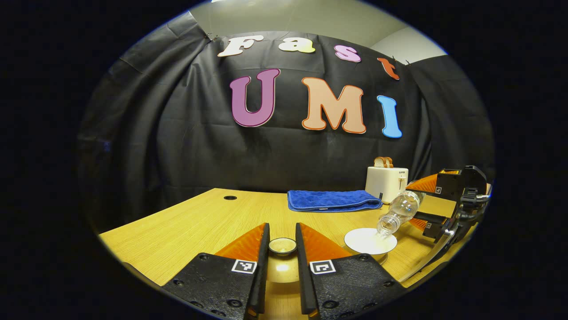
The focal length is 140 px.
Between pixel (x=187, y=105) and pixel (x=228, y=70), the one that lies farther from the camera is pixel (x=228, y=70).
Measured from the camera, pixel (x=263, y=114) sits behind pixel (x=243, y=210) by 173 millimeters.
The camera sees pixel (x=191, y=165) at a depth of 577 millimeters.
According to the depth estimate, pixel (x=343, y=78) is 604 millimeters from the camera.
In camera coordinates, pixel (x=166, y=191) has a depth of 506 millimeters.
